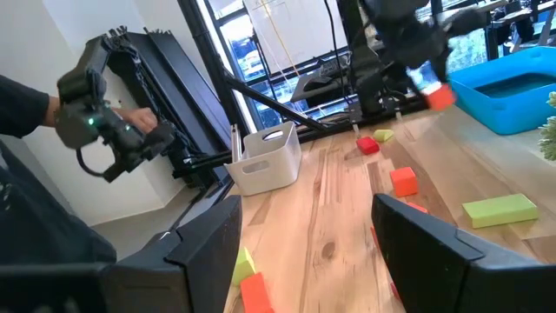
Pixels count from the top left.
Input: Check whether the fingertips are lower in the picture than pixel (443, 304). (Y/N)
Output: N
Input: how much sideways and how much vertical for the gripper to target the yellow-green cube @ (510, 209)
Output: 230 millimetres to the right; 101 millimetres down
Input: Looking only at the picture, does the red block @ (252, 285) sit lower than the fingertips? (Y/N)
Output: Y
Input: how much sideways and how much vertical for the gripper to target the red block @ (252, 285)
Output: 48 millimetres to the left; 201 millimetres down
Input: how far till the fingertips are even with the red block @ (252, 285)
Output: 159 millimetres
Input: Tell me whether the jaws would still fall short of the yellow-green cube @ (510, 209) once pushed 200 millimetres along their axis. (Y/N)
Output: N
